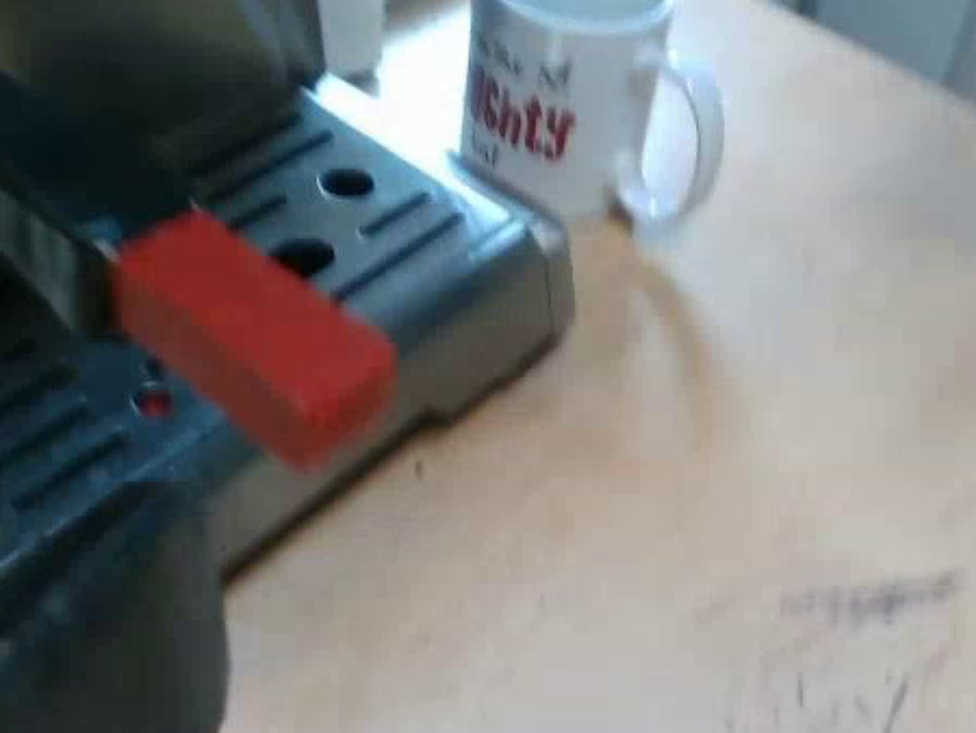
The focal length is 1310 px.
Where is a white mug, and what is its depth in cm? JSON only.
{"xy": [571, 55], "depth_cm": 50.3}
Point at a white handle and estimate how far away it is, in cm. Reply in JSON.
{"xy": [647, 207], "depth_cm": 56.3}
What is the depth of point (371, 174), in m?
0.467
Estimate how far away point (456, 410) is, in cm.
46.9
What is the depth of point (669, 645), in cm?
41.2
